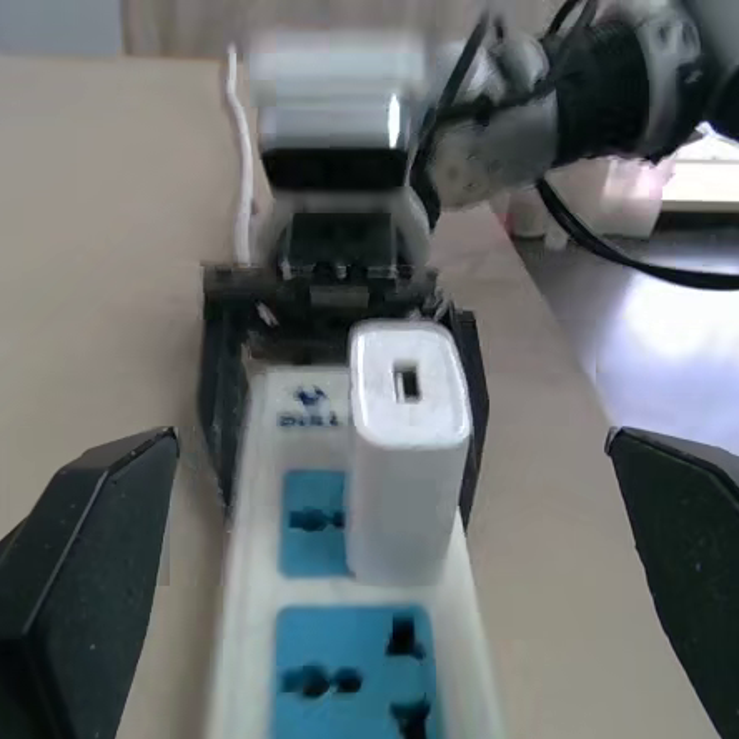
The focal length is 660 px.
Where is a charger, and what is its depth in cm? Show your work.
Location: (403, 440)
Edges: (350, 452), (467, 454)
Apparent size = sqrt((467 - 350)**2 + (454 - 452)**2) = 117 px
Actual size ~ 2.2 cm
Distance from the camera = focal length * actual size / apparent size = 660 * 2.2 / 117 = 12.4 cm
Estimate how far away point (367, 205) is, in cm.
22.1
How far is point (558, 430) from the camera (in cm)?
25.5
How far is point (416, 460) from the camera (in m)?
0.124
